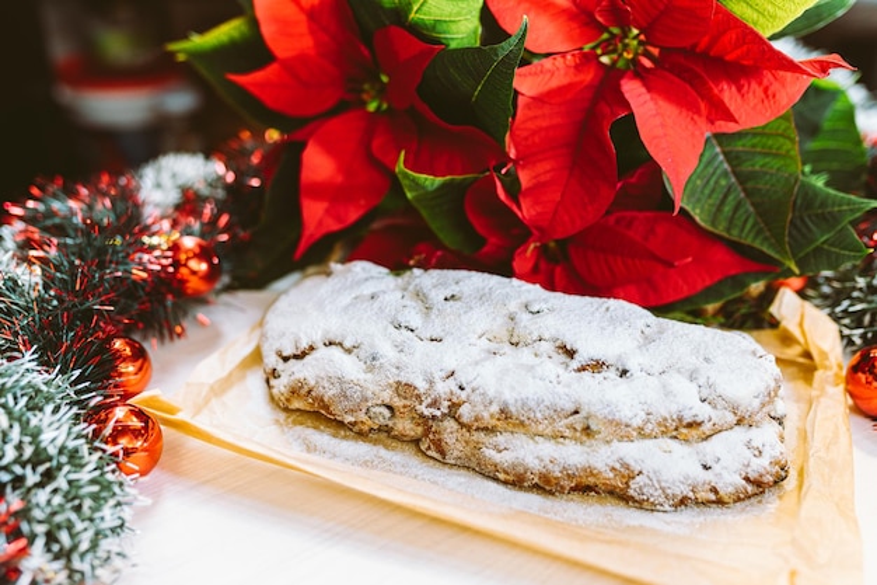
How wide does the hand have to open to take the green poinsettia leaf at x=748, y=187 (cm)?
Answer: 6.0 cm.
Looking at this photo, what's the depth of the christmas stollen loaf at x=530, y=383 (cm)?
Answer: 55.3 cm.
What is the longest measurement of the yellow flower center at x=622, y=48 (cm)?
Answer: 3.5 cm.
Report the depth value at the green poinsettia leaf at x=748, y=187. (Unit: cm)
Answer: 63.2 cm.
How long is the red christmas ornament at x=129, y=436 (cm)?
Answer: 3.5 cm.
